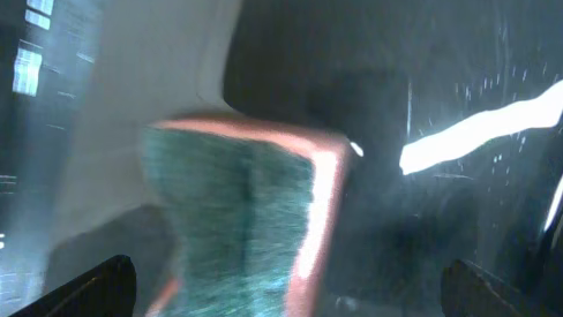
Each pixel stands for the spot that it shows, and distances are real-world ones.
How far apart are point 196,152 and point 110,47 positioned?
5.9 centimetres

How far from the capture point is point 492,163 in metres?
0.106

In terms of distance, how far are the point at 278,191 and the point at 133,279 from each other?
4.4 centimetres

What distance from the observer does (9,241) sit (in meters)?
0.140

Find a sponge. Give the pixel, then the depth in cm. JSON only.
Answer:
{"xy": [244, 223], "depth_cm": 9.7}

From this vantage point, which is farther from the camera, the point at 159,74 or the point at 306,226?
the point at 159,74

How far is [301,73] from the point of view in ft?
0.376

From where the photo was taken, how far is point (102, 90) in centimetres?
13.0

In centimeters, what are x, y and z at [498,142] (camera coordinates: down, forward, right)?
(-0.5, 10.5, 6.2)

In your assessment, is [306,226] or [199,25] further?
[199,25]

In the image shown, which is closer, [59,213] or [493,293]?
[493,293]

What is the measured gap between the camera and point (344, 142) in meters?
0.114

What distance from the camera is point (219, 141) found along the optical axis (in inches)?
3.74

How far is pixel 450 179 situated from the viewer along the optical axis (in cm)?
11.0

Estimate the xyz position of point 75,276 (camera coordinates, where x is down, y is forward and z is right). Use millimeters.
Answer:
(44, 142, -77)

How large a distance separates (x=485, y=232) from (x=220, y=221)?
0.077 metres

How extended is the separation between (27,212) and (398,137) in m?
0.134

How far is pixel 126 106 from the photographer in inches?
5.06
